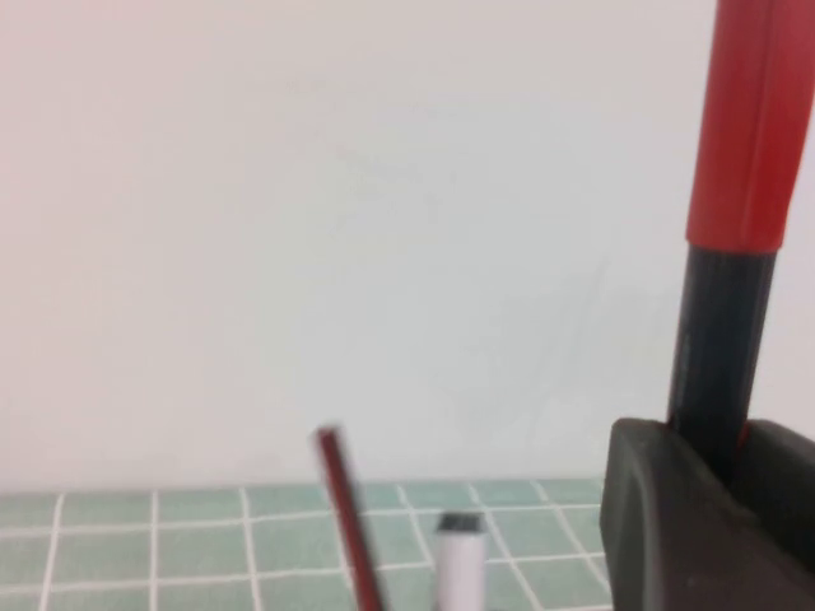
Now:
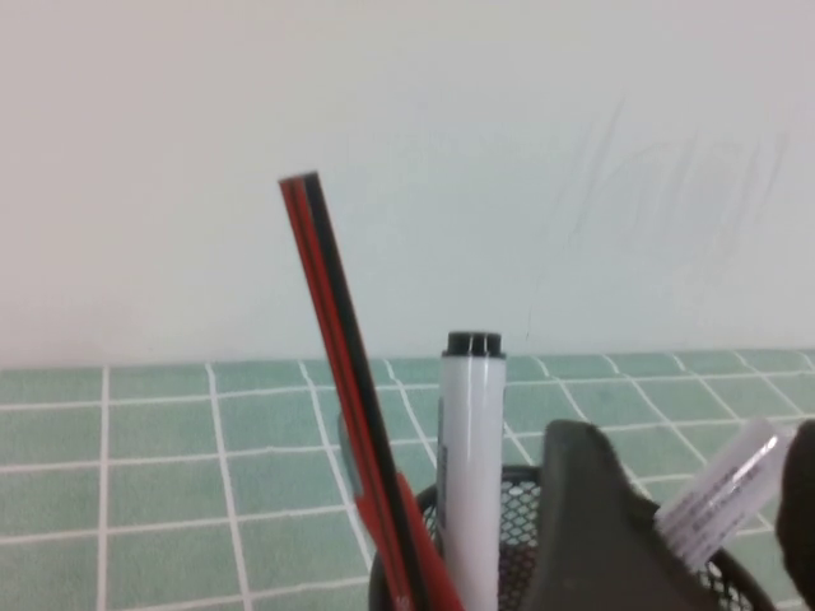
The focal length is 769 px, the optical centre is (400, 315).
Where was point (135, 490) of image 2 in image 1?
[179, 608]
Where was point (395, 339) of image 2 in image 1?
[407, 465]
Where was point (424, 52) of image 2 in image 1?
[433, 230]
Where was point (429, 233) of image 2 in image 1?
[438, 374]
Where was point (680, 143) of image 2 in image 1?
[658, 298]
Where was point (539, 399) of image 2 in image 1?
[536, 524]
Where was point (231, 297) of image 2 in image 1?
[264, 429]
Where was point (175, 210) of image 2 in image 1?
[221, 358]
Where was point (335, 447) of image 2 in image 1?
[351, 570]
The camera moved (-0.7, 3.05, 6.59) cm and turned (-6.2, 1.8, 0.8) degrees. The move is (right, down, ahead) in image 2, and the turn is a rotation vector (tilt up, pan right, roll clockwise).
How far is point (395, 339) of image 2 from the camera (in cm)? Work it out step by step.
Match in image 1: (407, 465)
Lens distortion: small
Corrected for the turn = (407, 465) rotated by (6.2, -1.8, -0.8) degrees = (384, 380)
Shift in y = 380 - 339 = 41 px
Pixels from centre = 380 - 315 = 65 px
Depth = (focal length * move down - pixels from centre * move ahead) / shift = (769 * 3.05 - 65 * 6.59) / 41 = (2345.45 - 428.35) / 41 = 1917.1 / 41 = 46.8 cm
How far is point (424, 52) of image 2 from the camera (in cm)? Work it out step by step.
Match in image 1: (433, 230)
Lens distortion: small
Corrected for the turn = (433, 230) rotated by (6.2, -1.8, -0.8) degrees = (407, 144)
Shift in y = 144 - 52 = 92 px
Pixels from centre = 144 - 315 = -171 px
Depth = (focal length * move down - pixels from centre * move ahead) / shift = (769 * 3.05 - (-171) * 6.59) / 92 = (2345.45 - (-1126.89)) / 92 = 3472.34 / 92 = 37.7 cm
